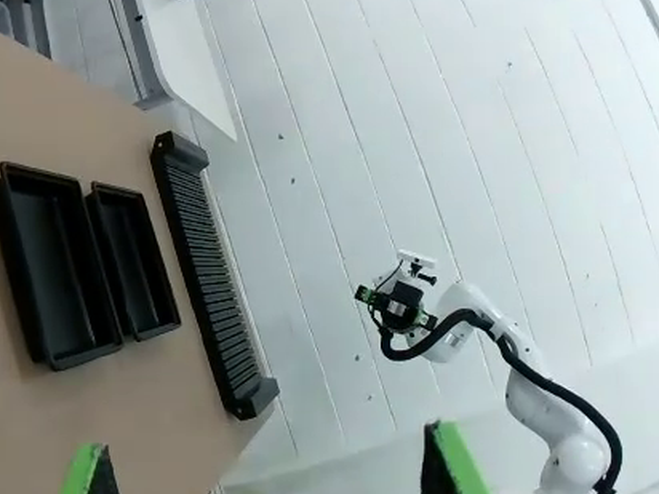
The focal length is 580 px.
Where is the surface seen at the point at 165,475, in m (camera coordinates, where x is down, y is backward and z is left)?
(0.263, -0.611, 0.186)

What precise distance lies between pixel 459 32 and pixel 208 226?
151.2 centimetres

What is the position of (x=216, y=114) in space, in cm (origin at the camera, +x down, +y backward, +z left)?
(-36.2, -152.4, 30.2)

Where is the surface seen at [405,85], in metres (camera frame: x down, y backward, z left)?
(-0.609, -2.121, -0.291)

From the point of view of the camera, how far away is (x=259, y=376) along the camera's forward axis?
1020 mm

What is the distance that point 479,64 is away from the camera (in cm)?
207.6

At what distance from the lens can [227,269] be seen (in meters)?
1.05

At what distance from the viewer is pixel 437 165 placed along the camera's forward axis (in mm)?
2091

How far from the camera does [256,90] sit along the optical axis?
221.3 cm

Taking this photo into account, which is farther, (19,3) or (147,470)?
(19,3)

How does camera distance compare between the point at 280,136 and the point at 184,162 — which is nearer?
the point at 184,162

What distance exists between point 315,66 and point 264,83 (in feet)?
0.70

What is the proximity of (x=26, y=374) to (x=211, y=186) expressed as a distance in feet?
5.97

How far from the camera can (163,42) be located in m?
1.25

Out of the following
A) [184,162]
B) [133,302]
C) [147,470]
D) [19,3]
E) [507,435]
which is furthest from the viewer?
[19,3]

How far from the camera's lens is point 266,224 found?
7.131 ft

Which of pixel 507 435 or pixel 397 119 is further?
pixel 397 119

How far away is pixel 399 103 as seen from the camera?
2.12 m

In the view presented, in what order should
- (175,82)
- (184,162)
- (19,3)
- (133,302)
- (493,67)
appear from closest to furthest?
(133,302), (184,162), (175,82), (493,67), (19,3)

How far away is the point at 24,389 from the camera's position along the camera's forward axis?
1.398ft

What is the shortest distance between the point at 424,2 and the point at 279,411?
167.3 cm

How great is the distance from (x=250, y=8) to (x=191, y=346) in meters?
1.81

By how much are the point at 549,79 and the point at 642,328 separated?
98.8cm
